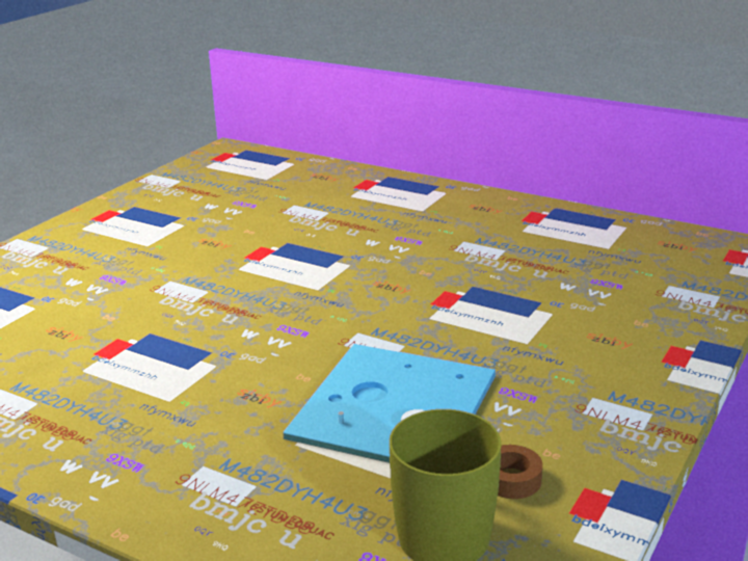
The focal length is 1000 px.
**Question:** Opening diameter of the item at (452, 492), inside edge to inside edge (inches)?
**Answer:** approximately 3 inches

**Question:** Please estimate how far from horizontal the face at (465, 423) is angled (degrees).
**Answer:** approximately 90°

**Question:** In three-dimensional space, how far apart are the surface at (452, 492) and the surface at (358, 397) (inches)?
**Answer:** approximately 11 inches

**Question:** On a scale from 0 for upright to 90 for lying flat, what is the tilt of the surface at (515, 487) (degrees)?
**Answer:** approximately 0°

